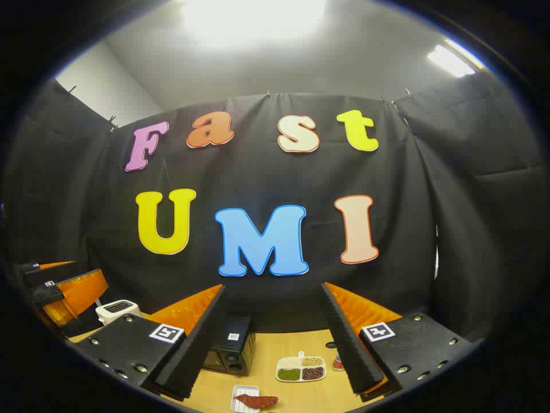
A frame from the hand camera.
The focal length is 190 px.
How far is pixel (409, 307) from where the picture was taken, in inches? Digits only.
21.6
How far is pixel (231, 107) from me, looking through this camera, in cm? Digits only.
82.1
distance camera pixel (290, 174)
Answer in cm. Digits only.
71.5
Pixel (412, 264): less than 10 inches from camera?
no
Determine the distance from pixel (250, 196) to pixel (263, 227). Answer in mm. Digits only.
142
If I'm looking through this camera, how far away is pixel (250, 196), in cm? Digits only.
69.6
